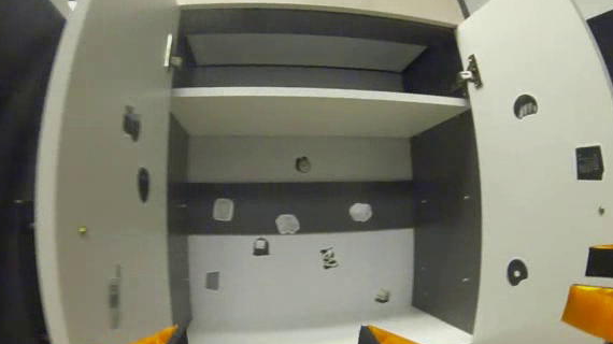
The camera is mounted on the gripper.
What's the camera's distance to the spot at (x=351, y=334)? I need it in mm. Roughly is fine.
590
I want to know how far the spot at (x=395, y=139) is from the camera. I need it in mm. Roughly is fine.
796
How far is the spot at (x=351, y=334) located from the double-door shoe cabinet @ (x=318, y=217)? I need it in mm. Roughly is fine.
294
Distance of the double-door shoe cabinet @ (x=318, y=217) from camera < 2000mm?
Yes
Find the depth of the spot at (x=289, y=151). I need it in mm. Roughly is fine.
758
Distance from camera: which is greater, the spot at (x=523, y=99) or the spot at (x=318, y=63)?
spot at (x=318, y=63)
